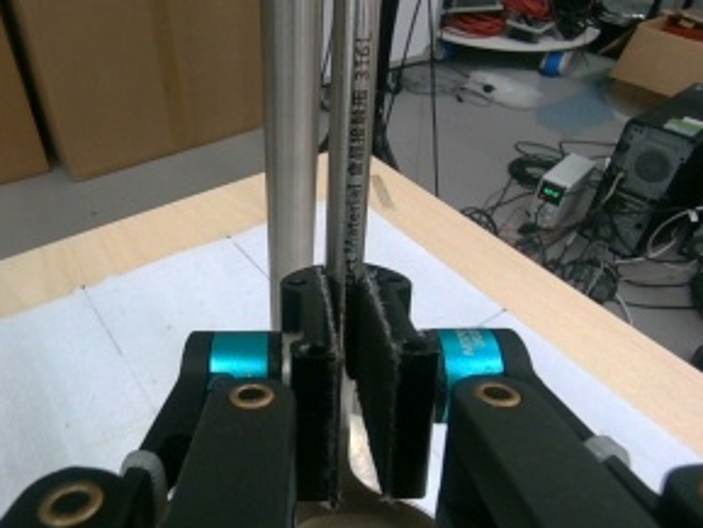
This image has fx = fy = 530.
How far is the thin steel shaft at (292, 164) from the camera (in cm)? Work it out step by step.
Physical size: about 1.9 cm
Opposite edges: (266, 164), (315, 164)
Size in pixels = 315 - 266 = 49 px
Distance from the camera = focal length * physical size / size in pixels = 530 * 1.9 / 49 = 20.6 cm
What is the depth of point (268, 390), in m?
0.07
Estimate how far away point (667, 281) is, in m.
1.40
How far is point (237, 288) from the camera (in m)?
0.41
